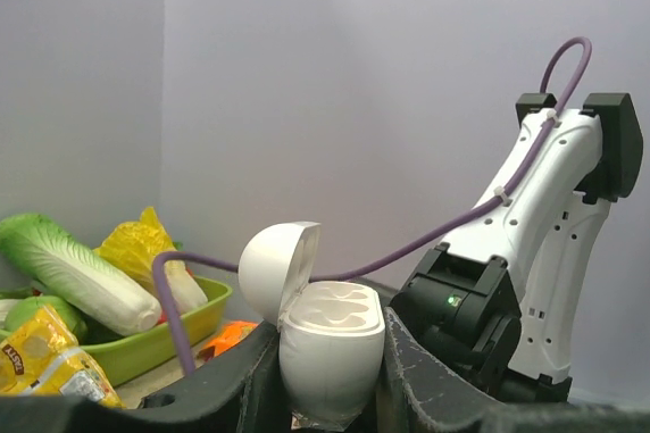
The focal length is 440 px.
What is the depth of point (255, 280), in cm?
10.9
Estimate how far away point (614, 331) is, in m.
0.72
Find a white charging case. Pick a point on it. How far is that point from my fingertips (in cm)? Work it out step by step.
Where the fingertips would meet: at (336, 318), depth ≈ 14.8 cm
White charging case: at (328, 322), depth ≈ 11.5 cm
Ahead = object depth - fingertip depth = 11.5 - 14.8 = -3.3 cm
Right of the fingertips ≈ 0.0 cm
Down from the fingertips ≈ -0.4 cm
Straight-line distance = sqrt(ahead^2 + right^2 + down^2) = sqrt((-3.3)^2 + 0.0^2 + (-0.4)^2) = 3.3 cm
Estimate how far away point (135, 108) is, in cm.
86.5
